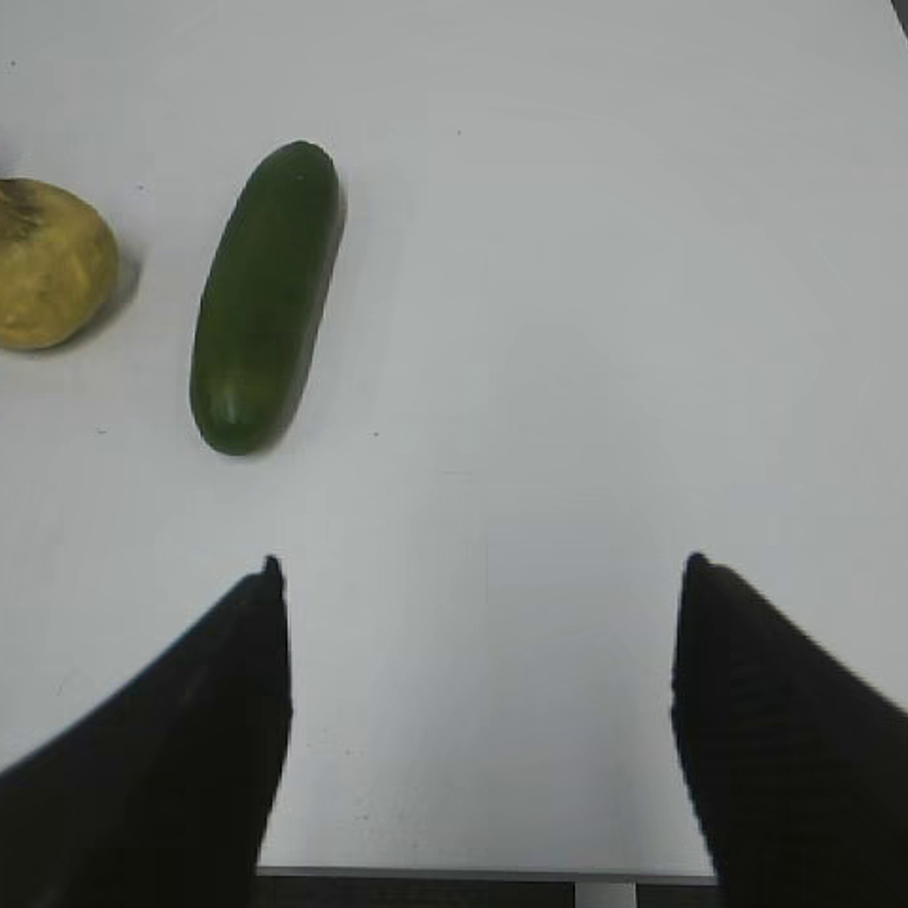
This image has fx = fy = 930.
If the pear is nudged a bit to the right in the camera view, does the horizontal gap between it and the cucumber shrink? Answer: yes
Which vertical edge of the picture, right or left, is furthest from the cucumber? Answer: right
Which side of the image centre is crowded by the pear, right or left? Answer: left
